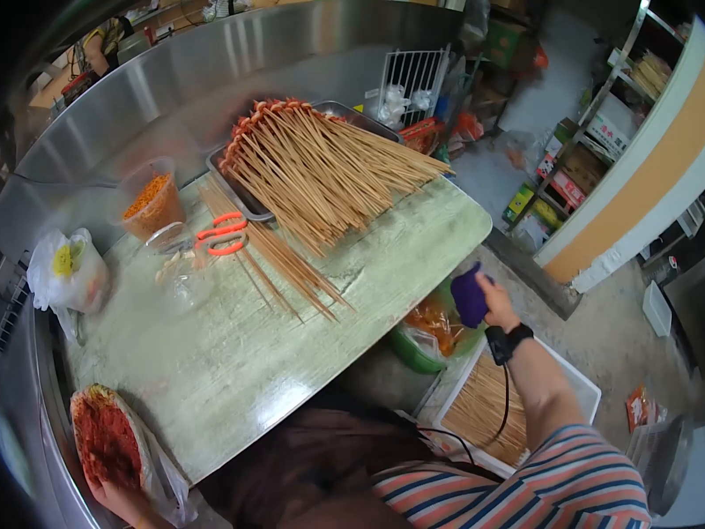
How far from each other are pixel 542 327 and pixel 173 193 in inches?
54.06

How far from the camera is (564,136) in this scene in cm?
134.4

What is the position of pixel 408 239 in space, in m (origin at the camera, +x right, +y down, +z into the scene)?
(0.100, -0.045, 0.482)

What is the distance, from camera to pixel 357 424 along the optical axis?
393 millimetres

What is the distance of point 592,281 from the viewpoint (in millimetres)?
895

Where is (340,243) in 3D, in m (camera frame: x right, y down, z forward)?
(-0.020, -0.037, 0.473)

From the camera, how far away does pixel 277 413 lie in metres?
0.33

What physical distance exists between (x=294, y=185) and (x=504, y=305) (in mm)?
453

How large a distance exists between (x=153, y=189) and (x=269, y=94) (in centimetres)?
44.6

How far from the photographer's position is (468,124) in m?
1.59

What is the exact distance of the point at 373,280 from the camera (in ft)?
1.45

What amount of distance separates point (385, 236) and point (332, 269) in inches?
4.58

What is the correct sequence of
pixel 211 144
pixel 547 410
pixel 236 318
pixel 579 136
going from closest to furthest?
1. pixel 547 410
2. pixel 236 318
3. pixel 211 144
4. pixel 579 136

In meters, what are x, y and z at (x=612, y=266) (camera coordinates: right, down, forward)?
(1.127, -0.013, 0.773)

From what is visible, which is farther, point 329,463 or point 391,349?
point 391,349

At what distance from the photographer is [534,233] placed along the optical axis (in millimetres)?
1394

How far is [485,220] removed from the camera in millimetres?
520

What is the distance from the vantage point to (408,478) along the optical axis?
190 millimetres

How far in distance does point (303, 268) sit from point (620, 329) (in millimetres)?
1752

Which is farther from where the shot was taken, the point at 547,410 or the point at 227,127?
the point at 227,127

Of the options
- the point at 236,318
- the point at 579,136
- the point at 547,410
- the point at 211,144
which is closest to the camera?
the point at 547,410

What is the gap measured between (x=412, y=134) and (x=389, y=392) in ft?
3.09
